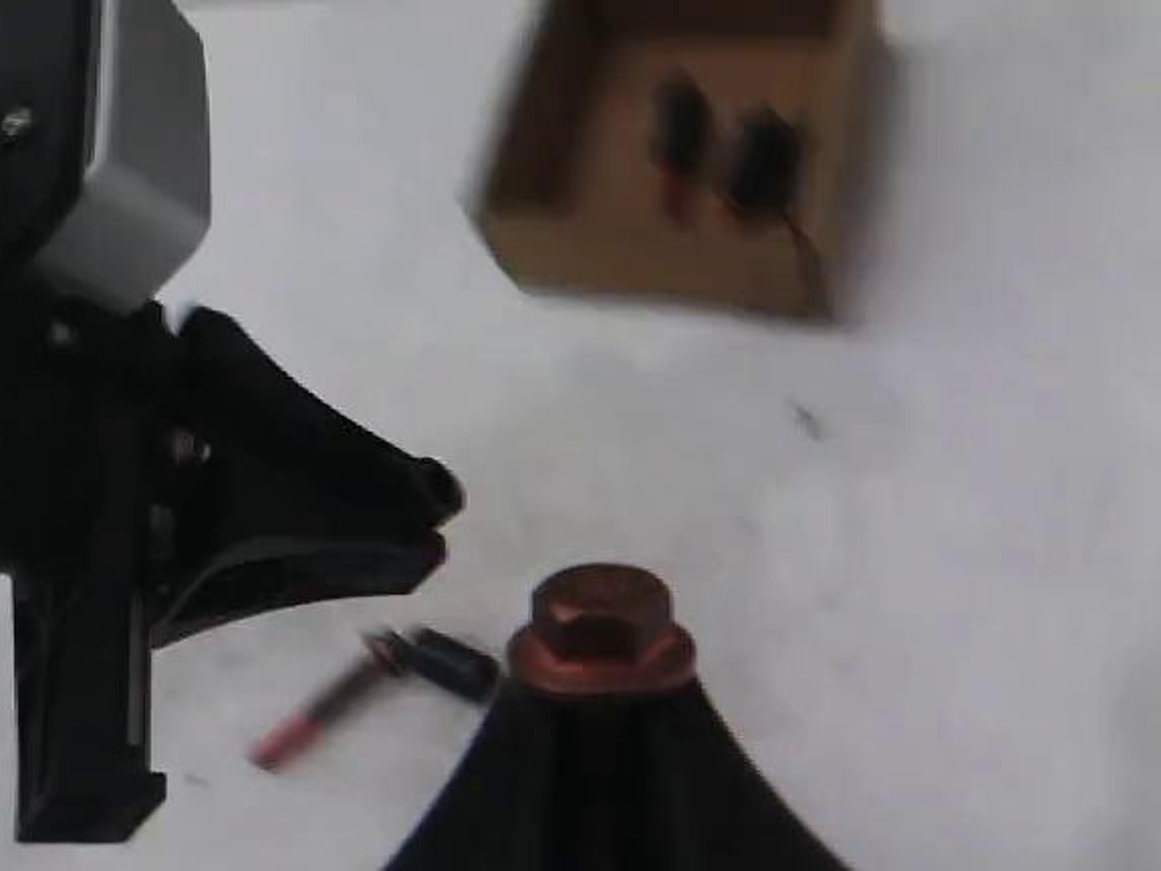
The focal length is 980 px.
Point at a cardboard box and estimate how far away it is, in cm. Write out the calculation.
Location: (646, 263)
Edge pixels: (497, 123), (865, 165)
Span in pixels = √((865 - 497)² + (165 - 123)²) = 370 px
Physical span ≈ 14.8 cm
Distance from the camera = focal length · physical span / span in pixels = 980 · 14.8 / 370 = 39.2 cm
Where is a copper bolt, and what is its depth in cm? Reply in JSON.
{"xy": [601, 624], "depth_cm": 9.8}
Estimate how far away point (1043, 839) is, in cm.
28.3
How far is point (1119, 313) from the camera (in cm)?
34.0
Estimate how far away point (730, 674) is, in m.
0.33
